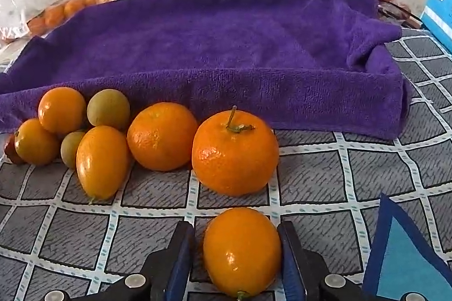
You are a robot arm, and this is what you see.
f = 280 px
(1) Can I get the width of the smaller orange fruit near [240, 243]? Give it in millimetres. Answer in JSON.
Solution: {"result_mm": 31}
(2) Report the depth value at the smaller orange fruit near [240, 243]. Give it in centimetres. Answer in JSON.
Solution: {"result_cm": 9.7}
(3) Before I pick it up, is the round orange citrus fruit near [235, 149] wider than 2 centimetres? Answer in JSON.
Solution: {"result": true}
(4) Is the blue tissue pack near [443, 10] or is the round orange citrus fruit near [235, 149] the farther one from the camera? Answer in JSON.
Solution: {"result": "blue tissue pack"}
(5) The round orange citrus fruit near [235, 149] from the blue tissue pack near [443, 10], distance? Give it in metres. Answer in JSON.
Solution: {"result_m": 0.305}
